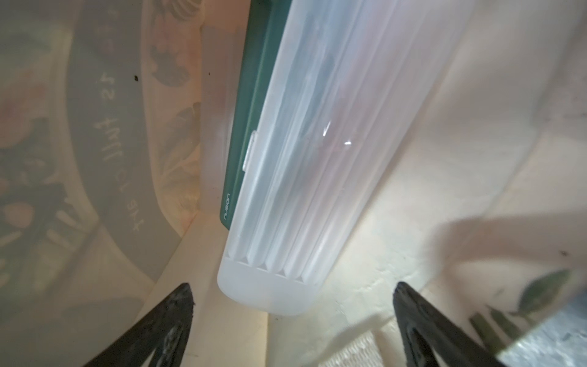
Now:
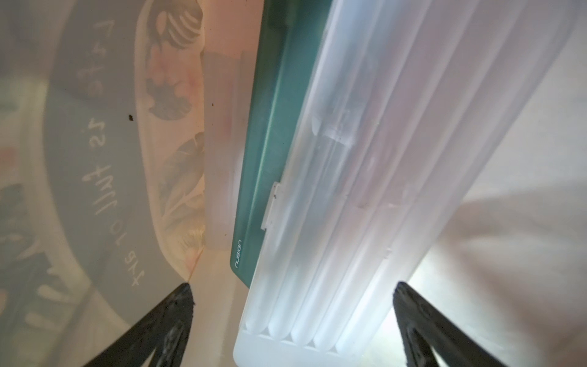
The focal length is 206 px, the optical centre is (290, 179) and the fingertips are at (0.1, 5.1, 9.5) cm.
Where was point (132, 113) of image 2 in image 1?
[137, 74]
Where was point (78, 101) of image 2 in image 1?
[95, 55]
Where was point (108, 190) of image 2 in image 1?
[115, 141]
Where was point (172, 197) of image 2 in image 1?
[170, 159]
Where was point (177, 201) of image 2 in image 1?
[175, 163]
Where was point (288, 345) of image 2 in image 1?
[262, 272]
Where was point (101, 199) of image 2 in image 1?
[109, 148]
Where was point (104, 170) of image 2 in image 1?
[112, 122]
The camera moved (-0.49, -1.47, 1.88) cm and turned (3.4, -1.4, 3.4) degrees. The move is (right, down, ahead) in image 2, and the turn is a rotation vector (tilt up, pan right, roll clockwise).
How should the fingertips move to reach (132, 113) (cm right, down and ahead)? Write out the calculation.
In image 1: (137, 74)
Lens distortion: small, but non-square pixels can throw off triangulation
Estimated depth ≈ 12.5 cm
Right of the camera ≈ -9.6 cm
Down from the camera ≈ -3.7 cm
From the fingertips = (right, down, depth) - fingertips = (-9.6, -3.7, 12.5) - (0.1, 5.1, 9.5) = (-9.7, -8.8, 3.0) cm
Between the fingers? no
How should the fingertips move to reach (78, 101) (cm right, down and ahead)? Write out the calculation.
In image 1: (95, 55)
Lens distortion: small
Corrected for the turn = (95, 55) rotated by (-3.4, 1.4, -3.4) degrees = (104, 84)
Disparity in x = 104 - 78 = 26 px
Pixels from centre = 104 - 290 = -186 px
Depth = (focal length × move right - pixels from centre × move ahead) / disparity = (206 × (-0.49) - (-186) × 1.88) / 26 = (-100.94 - (-349.68)) / 26 = 248.74 / 26 = 9.6 cm
Right of the camera ≈ -9.9 cm
Down from the camera ≈ -3.4 cm
From the fingertips = (right, down, depth) - fingertips = (-9.9, -3.4, 9.6) - (0.1, 5.1, 9.5) = (-10.0, -8.5, 0.1) cm
Between the fingers? no
